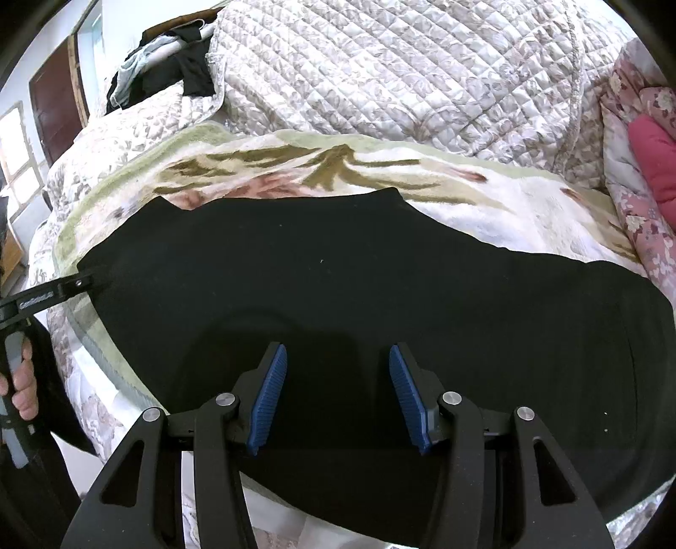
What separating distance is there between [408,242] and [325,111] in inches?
15.87

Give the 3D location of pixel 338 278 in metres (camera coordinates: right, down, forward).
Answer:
(0.002, -0.003, 0.164)

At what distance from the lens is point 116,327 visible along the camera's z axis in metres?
0.146

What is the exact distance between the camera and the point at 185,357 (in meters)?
0.133

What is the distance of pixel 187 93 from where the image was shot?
423 mm

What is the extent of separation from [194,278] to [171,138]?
1.461 ft

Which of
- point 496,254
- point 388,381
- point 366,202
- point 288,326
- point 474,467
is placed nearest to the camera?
point 474,467

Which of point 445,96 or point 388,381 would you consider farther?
point 445,96

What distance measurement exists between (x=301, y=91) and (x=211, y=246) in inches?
16.88

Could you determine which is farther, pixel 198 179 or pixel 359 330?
pixel 198 179

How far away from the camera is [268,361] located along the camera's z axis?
0.334ft

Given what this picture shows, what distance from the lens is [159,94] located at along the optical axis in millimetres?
381

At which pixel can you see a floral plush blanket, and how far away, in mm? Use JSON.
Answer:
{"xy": [486, 203], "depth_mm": 232}

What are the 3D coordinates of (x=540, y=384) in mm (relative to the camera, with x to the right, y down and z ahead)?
(113, 56, 102)

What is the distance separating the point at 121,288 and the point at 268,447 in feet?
0.610

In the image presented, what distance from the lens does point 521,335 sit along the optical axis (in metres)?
0.122

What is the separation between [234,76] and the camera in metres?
0.421

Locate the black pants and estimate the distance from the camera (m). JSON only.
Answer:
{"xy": [380, 296], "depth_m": 0.153}

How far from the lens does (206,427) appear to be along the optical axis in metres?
0.061
